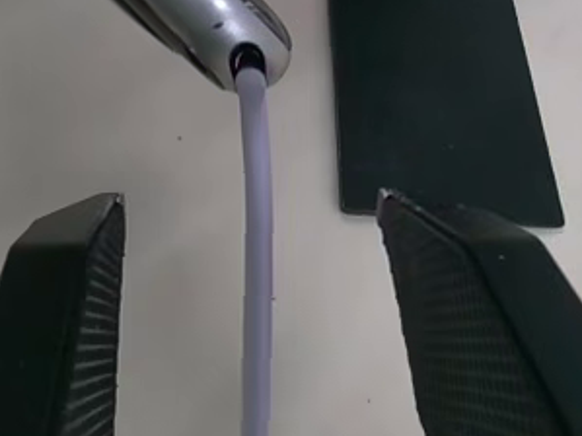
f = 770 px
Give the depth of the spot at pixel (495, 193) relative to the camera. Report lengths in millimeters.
190 mm
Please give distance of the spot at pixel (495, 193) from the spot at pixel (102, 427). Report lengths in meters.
0.136 m
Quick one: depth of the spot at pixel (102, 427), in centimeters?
7.4 cm
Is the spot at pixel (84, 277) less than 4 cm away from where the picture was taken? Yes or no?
no
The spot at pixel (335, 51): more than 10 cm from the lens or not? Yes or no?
yes
